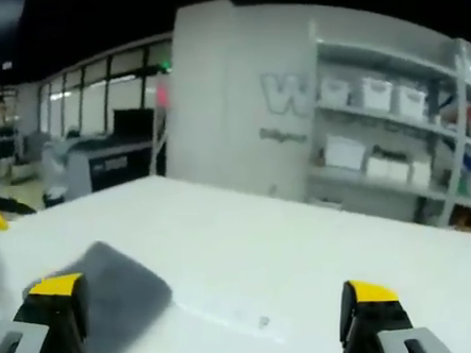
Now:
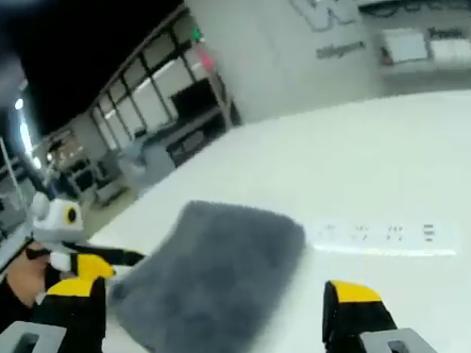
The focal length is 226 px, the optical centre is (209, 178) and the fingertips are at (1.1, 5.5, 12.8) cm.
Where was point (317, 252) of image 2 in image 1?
[177, 309]
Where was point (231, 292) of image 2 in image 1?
[112, 318]
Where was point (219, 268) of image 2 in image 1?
[109, 299]
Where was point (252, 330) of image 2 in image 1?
[120, 347]
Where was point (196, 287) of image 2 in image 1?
[91, 306]
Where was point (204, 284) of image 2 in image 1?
[97, 306]
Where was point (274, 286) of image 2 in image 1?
[140, 324]
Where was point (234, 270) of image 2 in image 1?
[118, 304]
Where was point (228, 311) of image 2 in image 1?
[109, 330]
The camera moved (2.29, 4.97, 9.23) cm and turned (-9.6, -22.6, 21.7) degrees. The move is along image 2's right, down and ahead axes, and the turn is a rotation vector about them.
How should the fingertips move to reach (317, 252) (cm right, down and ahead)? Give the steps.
Same point in image 1: (177, 309)
Lens distortion: too large to triangulate
Estimated depth ≈ 22.4 cm
Right of the camera ≈ 12.1 cm
Down from the camera ≈ 8.3 cm
Offset = (right, down, depth) − fingertips = (12.1, 8.3, 22.4) − (1.1, 5.5, 12.8) = (11.0, 2.8, 9.6) cm
Between the fingers? no
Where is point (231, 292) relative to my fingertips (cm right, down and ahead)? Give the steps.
Same point in image 1: (112, 318)
Lens distortion: too large to triangulate
Estimated depth ≈ 17.6 cm
Right of the camera ≈ 1.8 cm
Down from the camera ≈ 9.9 cm
Offset = (right, down, depth) − fingertips = (1.8, 9.9, 17.6) − (1.1, 5.5, 12.8) = (0.7, 4.4, 4.8) cm
Between the fingers? no
